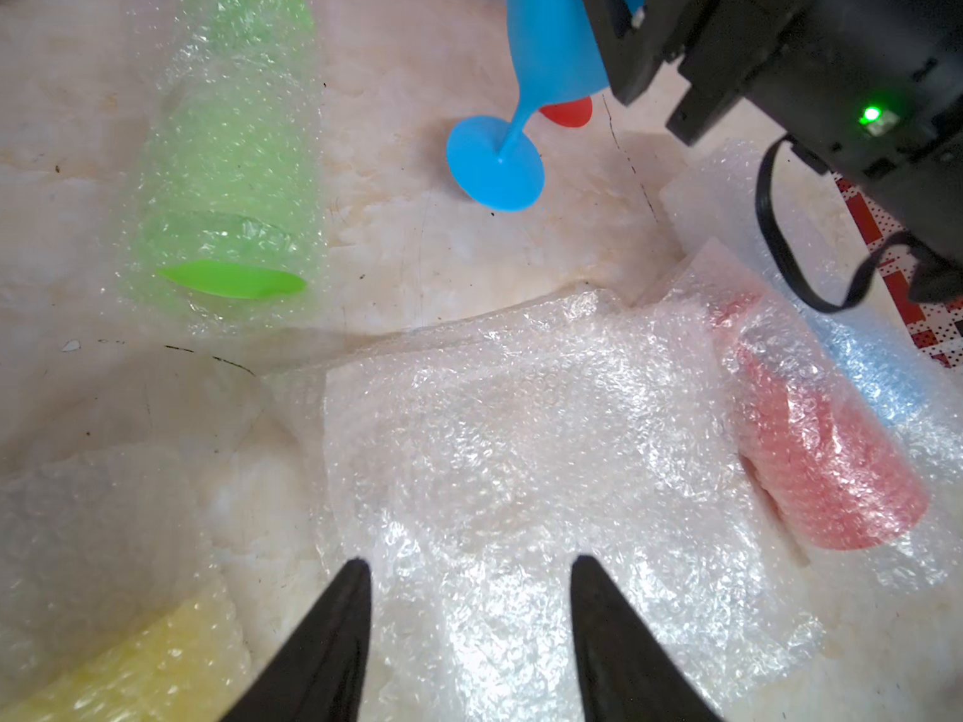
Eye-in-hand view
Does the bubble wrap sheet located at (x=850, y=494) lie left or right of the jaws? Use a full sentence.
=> To bring the tool in line with the bubble wrap sheet located at (x=850, y=494), nudge it right.
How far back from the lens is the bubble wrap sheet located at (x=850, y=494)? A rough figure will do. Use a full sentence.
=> Looking through the camera, the bubble wrap sheet located at (x=850, y=494) is about 28 centimeters away.
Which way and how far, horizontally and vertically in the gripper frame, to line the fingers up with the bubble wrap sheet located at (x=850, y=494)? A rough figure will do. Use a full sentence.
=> The alignment correction needed for the bubble wrap sheet located at (x=850, y=494) in the end effector's frame is 25 centimeters right and 12 centimeters down.
